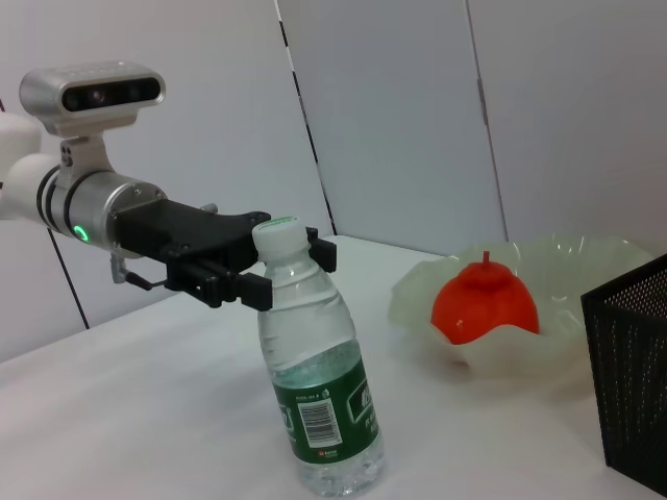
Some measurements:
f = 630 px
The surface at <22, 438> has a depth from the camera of 607 millimeters.
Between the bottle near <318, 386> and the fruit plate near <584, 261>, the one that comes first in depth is the bottle.
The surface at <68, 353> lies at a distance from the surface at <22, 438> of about 204 millimeters.
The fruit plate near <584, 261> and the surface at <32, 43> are 707 millimeters apart.
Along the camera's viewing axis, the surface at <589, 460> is 388 millimeters out.
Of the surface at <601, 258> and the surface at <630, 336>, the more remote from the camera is the surface at <601, 258>.
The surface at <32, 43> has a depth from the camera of 806 millimeters.
